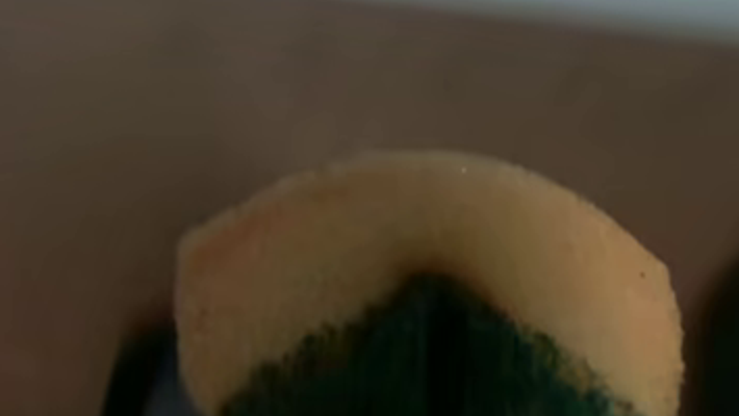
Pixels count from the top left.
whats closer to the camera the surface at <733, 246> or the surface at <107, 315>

surface at <107, 315>

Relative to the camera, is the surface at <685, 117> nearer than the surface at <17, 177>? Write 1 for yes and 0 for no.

0

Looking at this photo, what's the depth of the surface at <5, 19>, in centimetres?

42.5

